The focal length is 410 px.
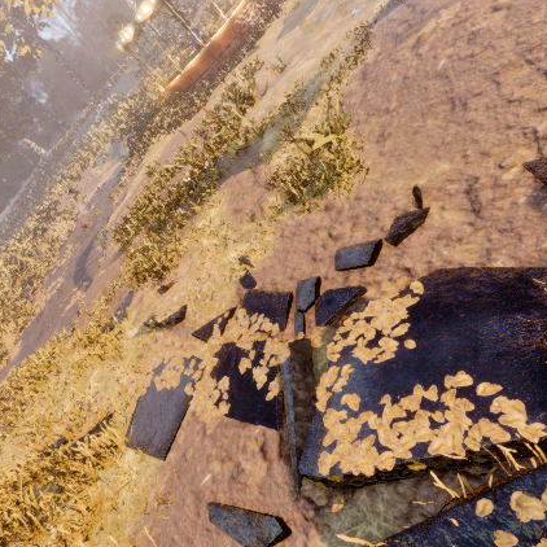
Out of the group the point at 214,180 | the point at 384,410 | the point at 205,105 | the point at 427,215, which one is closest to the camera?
the point at 384,410

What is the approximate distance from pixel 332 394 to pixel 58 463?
19.3ft

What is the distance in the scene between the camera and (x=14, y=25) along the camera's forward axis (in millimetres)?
58850

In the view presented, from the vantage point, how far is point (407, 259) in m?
5.14

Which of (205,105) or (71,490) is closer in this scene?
(71,490)

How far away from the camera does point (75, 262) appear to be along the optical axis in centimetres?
2126

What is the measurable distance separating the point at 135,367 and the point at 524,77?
25.3 feet

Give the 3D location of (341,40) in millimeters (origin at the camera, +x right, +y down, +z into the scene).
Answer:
(1697, -6070, 11200)

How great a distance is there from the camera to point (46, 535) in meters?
5.94

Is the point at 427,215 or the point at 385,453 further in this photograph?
the point at 427,215

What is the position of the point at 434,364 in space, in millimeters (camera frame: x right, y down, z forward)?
(1395, 810, 3874)

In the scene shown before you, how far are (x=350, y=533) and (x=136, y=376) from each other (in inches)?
208

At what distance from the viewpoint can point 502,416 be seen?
322 cm

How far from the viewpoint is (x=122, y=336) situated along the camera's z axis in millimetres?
8865

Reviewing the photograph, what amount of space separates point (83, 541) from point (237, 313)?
151 inches

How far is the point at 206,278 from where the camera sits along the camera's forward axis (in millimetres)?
7772

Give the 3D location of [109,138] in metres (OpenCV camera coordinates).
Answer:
(-16.07, -13.20, 38.78)

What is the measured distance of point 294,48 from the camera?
47.6 ft

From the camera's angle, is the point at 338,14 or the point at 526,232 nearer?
the point at 526,232

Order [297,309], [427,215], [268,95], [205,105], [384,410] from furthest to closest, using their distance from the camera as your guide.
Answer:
[205,105] → [268,95] → [297,309] → [427,215] → [384,410]

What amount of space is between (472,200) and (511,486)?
3295 mm

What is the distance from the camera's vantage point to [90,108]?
7086 centimetres

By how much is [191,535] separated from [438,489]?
285cm
